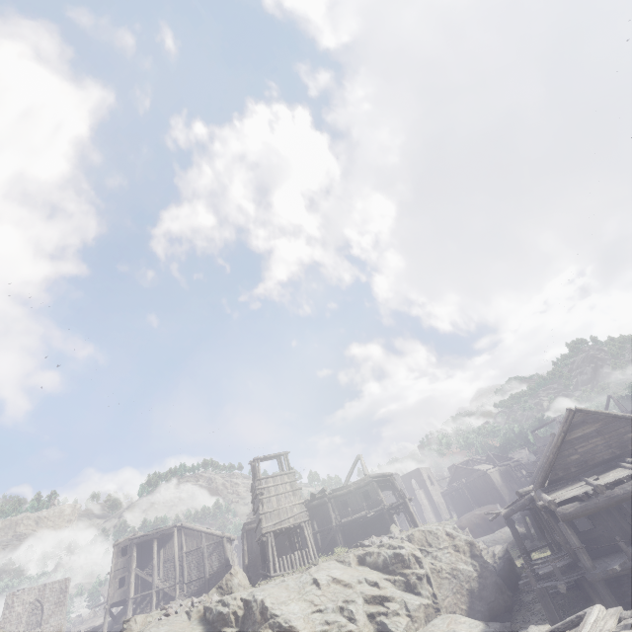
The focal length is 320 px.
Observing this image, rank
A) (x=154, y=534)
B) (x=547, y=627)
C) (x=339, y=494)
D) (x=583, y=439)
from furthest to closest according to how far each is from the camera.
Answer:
(x=154, y=534) → (x=339, y=494) → (x=583, y=439) → (x=547, y=627)

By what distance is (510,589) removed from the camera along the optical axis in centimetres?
2300

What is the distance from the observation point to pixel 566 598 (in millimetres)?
19078

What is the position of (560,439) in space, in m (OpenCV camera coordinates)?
(13.93, 7.07, 18.02)

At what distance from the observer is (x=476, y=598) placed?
19.3m

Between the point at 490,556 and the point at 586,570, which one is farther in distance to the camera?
the point at 490,556

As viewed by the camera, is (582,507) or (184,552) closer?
(582,507)

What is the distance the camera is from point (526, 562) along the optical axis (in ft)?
53.2

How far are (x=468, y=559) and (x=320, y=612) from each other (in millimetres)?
11721

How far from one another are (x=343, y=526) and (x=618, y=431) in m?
24.0

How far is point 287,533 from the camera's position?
26.7 meters

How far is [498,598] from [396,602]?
335 inches

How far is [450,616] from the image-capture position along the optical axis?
1762cm

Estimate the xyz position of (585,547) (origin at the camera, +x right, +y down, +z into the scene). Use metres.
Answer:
(13.20, 11.36, 15.50)

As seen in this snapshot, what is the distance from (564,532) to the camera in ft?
48.0

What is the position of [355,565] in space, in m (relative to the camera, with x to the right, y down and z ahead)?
(2.38, 15.20, 19.27)

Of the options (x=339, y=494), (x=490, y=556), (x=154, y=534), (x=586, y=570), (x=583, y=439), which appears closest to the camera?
(x=586, y=570)

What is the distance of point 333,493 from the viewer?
32906 mm

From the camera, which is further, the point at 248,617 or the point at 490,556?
the point at 490,556

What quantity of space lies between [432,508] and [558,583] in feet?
224

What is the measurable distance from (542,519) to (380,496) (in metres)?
14.1

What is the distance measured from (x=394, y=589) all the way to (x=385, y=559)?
150 centimetres

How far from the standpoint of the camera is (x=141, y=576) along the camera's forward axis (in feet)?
113
